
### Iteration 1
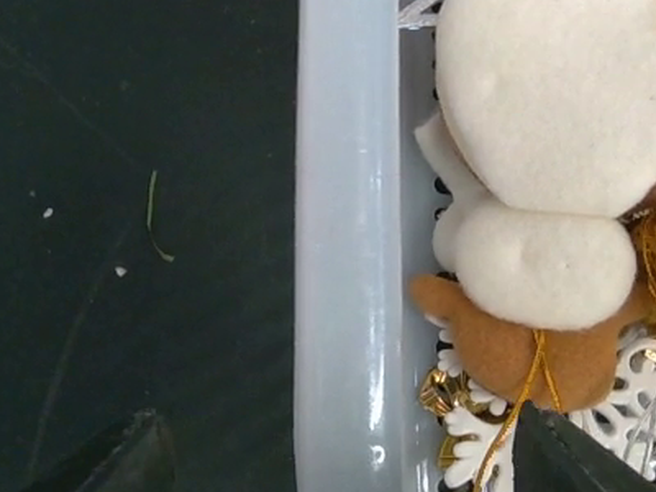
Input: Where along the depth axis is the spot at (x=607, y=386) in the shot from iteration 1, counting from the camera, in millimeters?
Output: 169

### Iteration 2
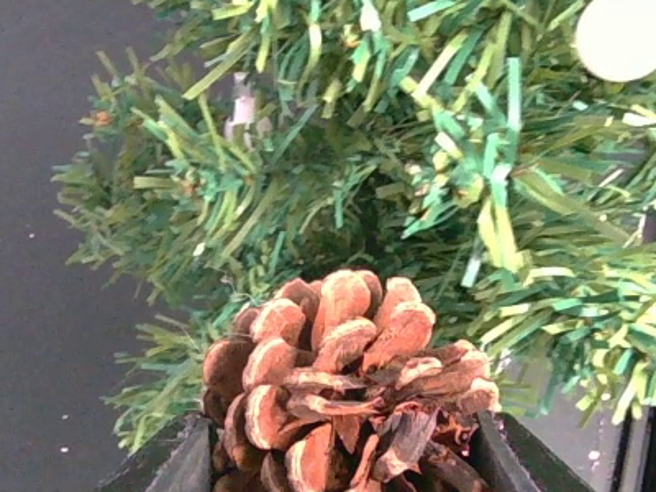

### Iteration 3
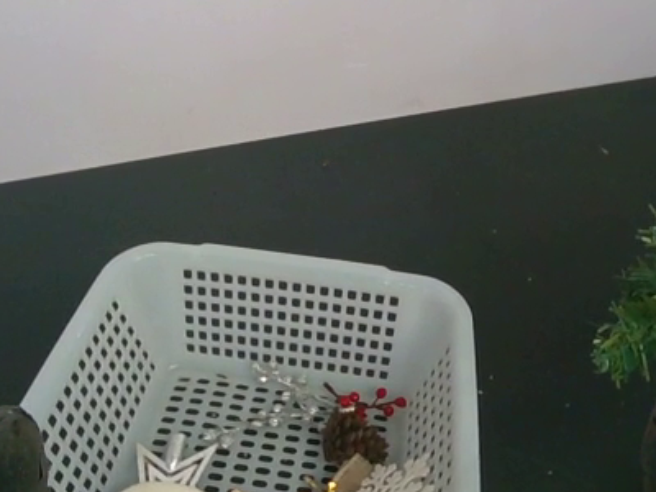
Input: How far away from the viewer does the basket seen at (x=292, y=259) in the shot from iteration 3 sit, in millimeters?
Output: 475
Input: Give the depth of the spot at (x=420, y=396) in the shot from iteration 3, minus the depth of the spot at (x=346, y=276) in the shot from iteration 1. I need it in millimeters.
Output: 312
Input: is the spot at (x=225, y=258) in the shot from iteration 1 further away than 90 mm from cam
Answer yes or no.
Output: yes
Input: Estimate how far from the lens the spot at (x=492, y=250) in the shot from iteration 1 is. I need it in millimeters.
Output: 167
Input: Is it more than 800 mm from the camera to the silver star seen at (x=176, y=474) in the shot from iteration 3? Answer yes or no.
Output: no
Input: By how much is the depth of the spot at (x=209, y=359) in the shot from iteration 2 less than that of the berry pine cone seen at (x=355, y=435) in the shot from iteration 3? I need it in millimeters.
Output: 349
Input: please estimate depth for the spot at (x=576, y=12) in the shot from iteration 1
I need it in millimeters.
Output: 167
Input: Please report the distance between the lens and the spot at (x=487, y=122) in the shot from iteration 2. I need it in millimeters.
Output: 112
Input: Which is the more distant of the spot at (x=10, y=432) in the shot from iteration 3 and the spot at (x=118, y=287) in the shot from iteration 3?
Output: spot at (x=118, y=287) in the shot from iteration 3
